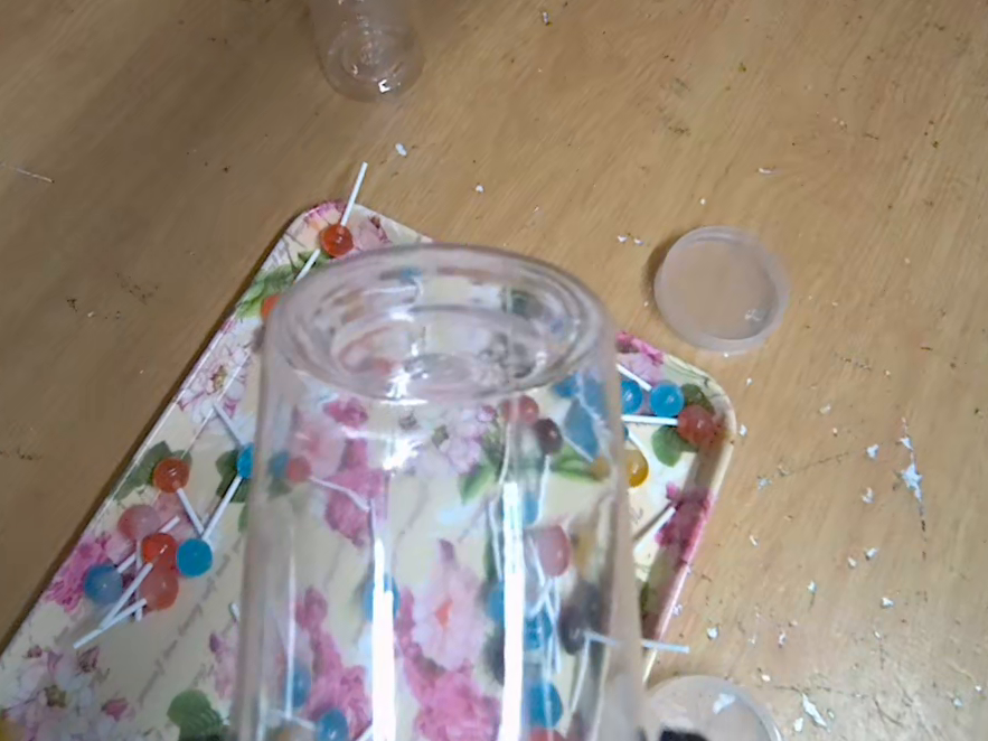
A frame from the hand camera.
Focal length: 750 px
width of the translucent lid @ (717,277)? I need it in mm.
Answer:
56
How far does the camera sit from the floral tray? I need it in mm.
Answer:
280
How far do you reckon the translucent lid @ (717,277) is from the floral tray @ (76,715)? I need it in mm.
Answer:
313
